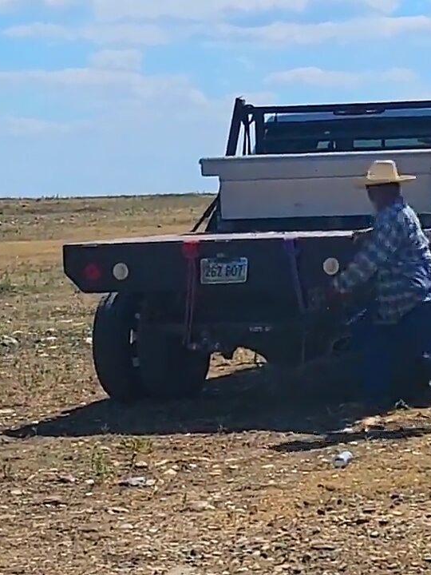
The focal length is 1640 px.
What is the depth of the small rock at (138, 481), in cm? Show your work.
Edge pixels: (118, 481), (155, 481)
Real span ≈ 19.6 cm
Apparent span = 155 - 118 = 37 px
Depth = focal length · real span / apparent span = 1640 · 19.6 / 37 = 868.8 cm
